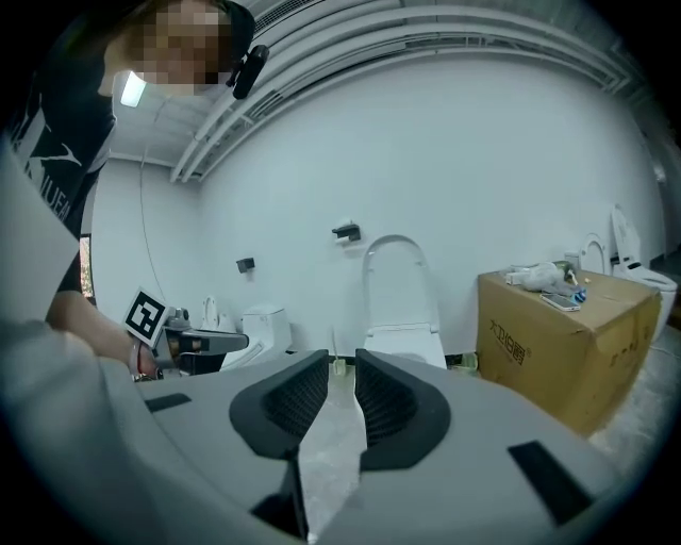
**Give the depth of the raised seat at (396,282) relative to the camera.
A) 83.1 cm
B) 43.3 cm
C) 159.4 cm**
A

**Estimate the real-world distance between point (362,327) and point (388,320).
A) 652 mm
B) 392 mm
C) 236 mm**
B

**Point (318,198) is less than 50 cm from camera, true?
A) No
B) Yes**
A

